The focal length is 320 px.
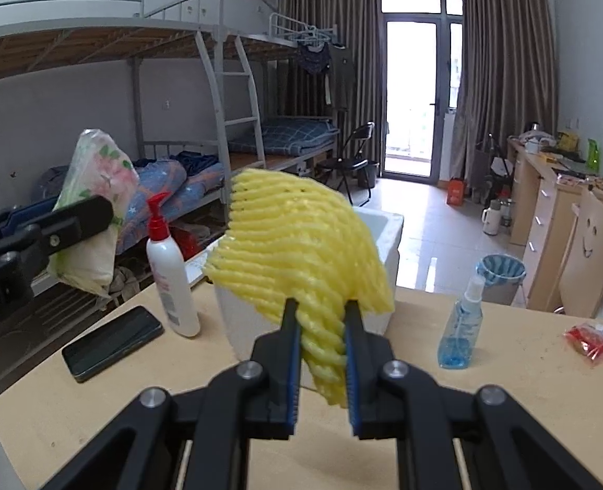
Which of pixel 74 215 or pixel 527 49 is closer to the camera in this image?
pixel 74 215

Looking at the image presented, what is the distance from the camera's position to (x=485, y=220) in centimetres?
235.2

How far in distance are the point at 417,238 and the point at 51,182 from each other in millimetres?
2629

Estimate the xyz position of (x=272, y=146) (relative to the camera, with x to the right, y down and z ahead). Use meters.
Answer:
(-0.292, -0.967, 3.064)

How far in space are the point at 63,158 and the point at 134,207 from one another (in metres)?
1.18

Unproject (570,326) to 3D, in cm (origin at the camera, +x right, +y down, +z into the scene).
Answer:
(43.4, 14.3, 37.2)

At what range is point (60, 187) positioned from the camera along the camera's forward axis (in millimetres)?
1530

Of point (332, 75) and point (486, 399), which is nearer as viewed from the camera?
point (486, 399)

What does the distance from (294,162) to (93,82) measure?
75.51 inches

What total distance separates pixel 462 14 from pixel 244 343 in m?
3.73

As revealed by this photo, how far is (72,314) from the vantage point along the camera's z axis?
1.37m

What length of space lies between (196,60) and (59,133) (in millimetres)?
1572

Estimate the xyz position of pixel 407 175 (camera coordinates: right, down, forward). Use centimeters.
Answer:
(126.3, -82.4, 361.7)

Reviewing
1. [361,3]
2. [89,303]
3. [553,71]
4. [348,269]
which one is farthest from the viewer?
[361,3]

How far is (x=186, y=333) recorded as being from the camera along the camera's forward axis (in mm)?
423

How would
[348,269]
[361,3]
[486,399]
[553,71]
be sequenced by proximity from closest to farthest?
[486,399], [348,269], [553,71], [361,3]

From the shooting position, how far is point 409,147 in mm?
3546

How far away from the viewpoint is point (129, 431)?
2.20 inches

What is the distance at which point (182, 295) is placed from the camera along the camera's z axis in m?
0.40

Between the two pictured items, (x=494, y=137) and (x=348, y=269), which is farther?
(x=494, y=137)

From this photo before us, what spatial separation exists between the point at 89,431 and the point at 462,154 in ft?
11.90

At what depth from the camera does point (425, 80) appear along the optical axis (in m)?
3.10

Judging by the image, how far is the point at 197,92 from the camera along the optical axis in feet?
9.17
